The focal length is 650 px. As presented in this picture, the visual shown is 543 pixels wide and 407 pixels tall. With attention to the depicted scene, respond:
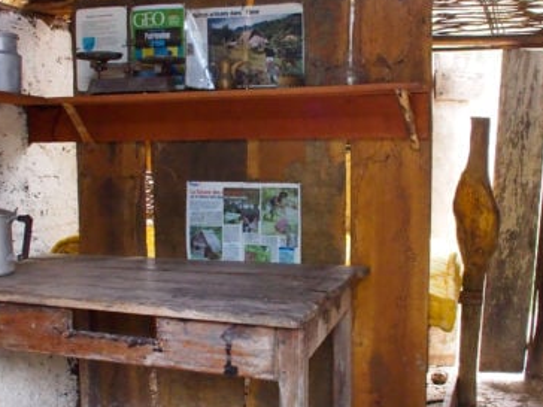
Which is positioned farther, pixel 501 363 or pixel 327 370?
pixel 501 363

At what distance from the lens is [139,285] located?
2220 mm

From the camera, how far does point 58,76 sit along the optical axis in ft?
10.6

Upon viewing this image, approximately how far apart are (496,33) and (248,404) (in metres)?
2.80

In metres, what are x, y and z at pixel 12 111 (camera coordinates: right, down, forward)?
(-1.16, -0.41, 2.94)

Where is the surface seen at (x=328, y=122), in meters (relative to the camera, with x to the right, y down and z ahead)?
(0.24, -0.33, 2.68)

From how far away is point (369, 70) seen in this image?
8.69 feet

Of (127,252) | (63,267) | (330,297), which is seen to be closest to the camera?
(330,297)

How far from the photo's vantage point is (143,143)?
296 centimetres

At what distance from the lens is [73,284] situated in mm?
2234

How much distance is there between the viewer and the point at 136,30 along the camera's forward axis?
112 inches

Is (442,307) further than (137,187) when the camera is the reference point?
Yes

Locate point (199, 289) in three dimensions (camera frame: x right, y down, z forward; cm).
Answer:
(-24, 28, 215)

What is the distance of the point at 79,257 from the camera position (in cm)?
286

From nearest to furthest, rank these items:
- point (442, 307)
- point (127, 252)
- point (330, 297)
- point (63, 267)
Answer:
point (330, 297) → point (63, 267) → point (127, 252) → point (442, 307)

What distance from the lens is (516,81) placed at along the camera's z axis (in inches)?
163

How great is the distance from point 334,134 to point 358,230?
408 mm

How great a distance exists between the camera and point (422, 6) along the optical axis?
258cm

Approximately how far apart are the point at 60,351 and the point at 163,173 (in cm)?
103

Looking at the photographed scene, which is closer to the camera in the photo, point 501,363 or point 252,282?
point 252,282

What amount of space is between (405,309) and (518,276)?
1.85 meters

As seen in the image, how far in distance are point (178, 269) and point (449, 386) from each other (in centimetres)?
195

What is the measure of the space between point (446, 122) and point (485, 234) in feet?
6.98
